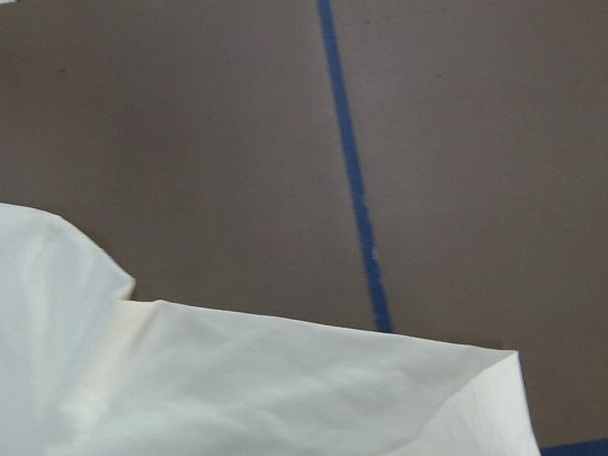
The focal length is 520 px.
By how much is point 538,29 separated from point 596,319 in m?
0.220

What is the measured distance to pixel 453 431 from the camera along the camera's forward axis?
10.92 inches

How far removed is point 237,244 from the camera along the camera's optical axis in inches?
14.09

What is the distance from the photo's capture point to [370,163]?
371 mm

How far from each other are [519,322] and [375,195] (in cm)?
12.4

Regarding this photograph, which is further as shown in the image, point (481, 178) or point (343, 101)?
point (343, 101)

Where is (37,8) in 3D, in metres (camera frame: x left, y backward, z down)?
(0.225, -0.435, -0.186)

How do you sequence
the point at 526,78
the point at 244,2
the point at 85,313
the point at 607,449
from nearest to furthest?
the point at 607,449 < the point at 85,313 < the point at 526,78 < the point at 244,2

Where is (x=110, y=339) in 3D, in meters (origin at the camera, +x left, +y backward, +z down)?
(0.127, -0.341, 0.073)

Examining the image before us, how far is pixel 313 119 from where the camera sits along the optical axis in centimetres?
38.6

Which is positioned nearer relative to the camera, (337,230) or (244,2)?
(337,230)

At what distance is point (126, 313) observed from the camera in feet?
1.135

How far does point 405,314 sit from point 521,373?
0.252ft

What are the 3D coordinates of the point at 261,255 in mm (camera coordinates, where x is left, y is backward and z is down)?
(29, -355, 18)

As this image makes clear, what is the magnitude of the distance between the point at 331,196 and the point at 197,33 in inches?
7.02

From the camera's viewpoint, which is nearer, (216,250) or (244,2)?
(216,250)

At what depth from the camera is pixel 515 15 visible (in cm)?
40.4

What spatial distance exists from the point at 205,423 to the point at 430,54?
308mm

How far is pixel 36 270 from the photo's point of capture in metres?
0.359

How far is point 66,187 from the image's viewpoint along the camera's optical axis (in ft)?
1.245

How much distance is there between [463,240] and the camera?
350 mm

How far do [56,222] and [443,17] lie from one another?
0.329 meters

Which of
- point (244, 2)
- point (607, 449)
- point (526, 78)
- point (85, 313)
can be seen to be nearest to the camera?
point (607, 449)
